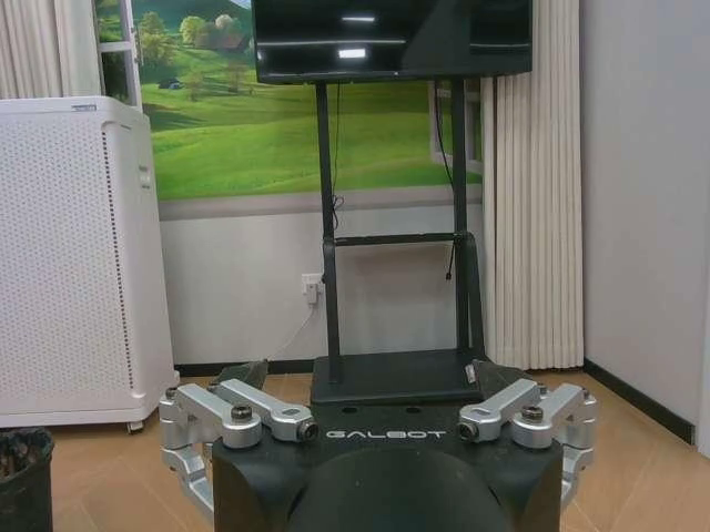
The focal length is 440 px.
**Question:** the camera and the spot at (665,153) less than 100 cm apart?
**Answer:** No.

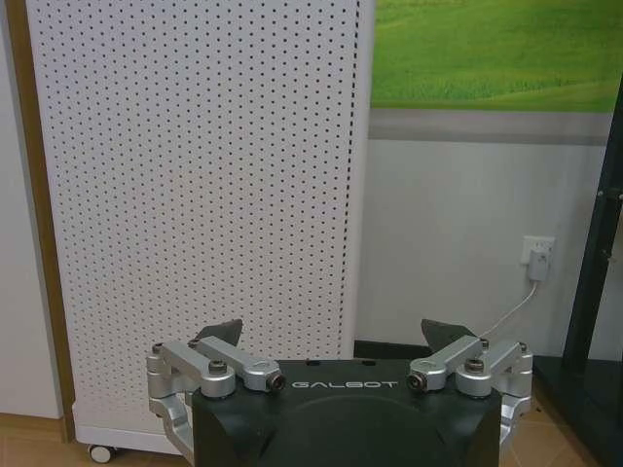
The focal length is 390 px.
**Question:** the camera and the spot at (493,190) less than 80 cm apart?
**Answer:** No.

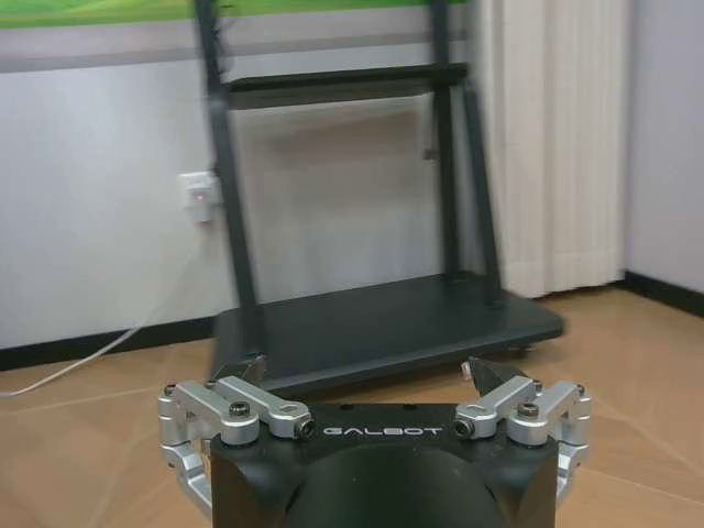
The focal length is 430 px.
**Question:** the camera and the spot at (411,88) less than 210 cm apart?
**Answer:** Yes.

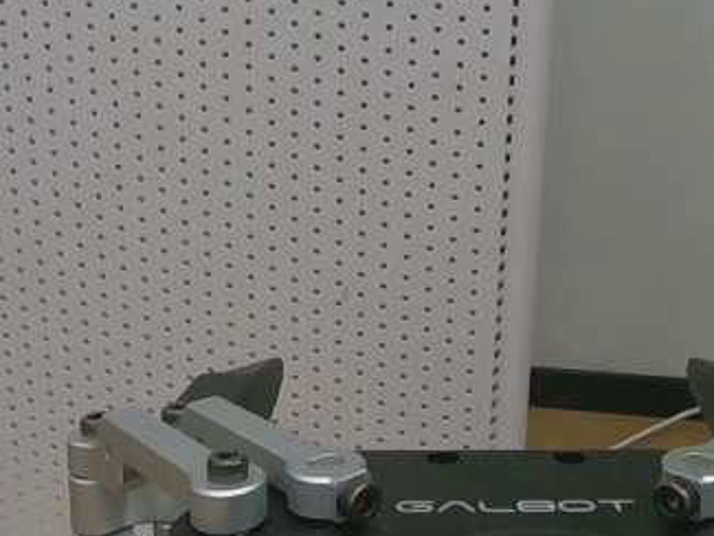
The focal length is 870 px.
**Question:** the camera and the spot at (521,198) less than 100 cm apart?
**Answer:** Yes.

